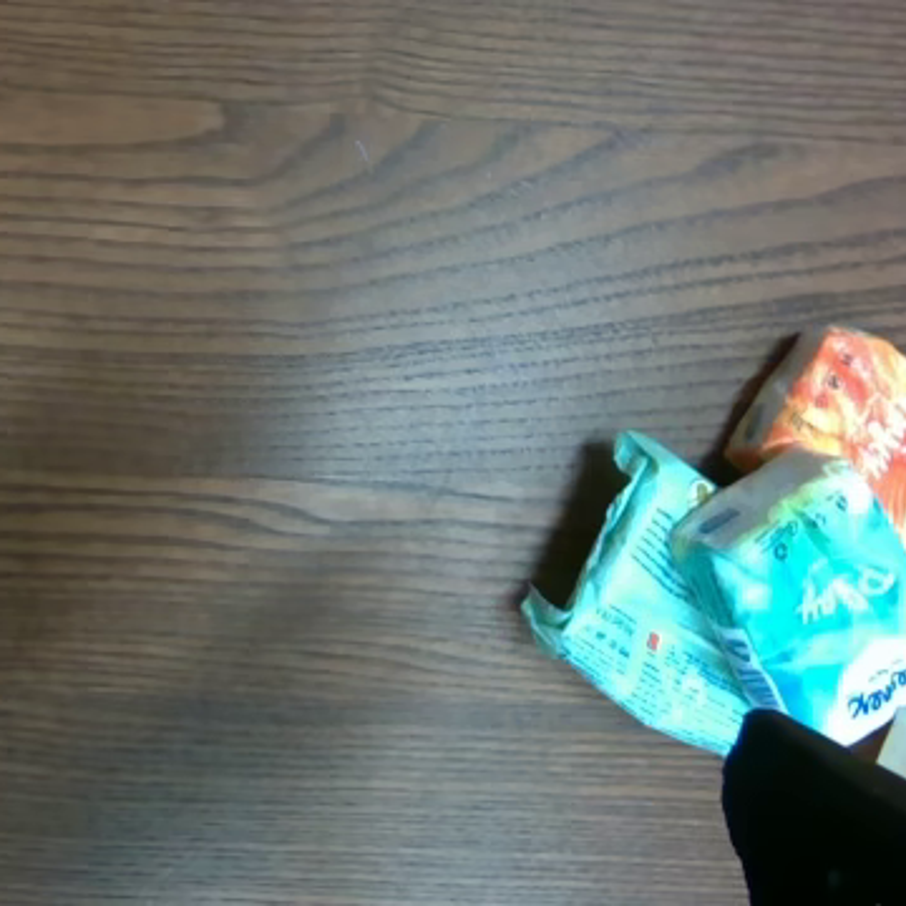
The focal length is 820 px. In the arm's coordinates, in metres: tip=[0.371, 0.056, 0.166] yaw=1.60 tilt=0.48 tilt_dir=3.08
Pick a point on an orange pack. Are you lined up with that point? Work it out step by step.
Orange pack: pixel (859, 403)
Spot straight below the gripper: (304, 568)
Gap right in the picture ~ 0.171 m
Gap up in the picture ~ 0.054 m
Picture right, in the arm's axes = (cos(yaw), sin(yaw)) = (cos(1.60), sin(1.60)) = (-0.029, 1.000)
Picture up, in the arm's axes = (-sin(yaw), cos(yaw)) = (-1.000, -0.029)
Move = gap right * picture right + gap up * picture up = 0.171 * (-0.029, 1.000) + 0.054 * (-1.000, -0.029) = (-0.059, 0.169) m
New position = tip + move = (0.371, 0.056) + (-0.059, 0.169) = (0.312, 0.225) m
Length of the move = sqrt((-0.059)**2 + 0.169**2) = 0.179 m
Lined up (within 0.02 m)? 0.179 >= 0.02, so no
